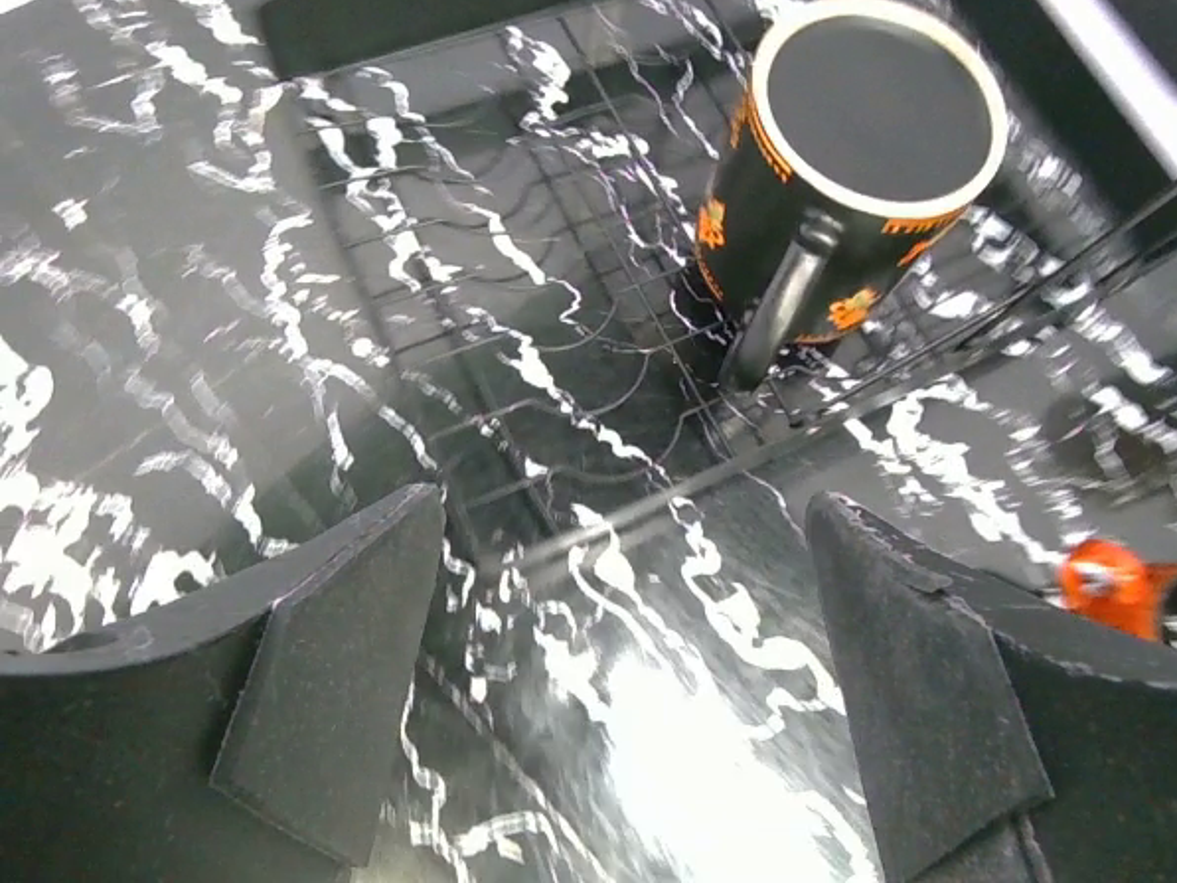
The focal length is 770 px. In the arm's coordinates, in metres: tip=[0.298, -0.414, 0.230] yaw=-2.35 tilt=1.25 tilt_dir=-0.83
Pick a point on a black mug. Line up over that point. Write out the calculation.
Black mug: at (865, 137)
Spot straight below the gripper: (561, 633)
Offset right in the picture ≈ 0.099 m
Offset up in the picture ≈ 0.168 m
Picture right, in the arm's axes = (cos(yaw), sin(yaw)) = (cos(-2.35), sin(-2.35)) = (-0.703, -0.711)
Picture up, in the arm's axes = (-sin(yaw), cos(yaw)) = (0.711, -0.703)
Move = offset right * picture right + offset up * picture up = 0.099 * (-0.703, -0.711) + 0.168 * (0.711, -0.703) = (0.050, -0.188) m
Target = tip + move = (0.298, -0.414) + (0.050, -0.188) = (0.348, -0.602) m
Distance to move = sqrt(0.050^2 + (-0.188)^2) = 0.195 m
Lined up already (within 0.02 m)? 0.195 >= 0.02, so no
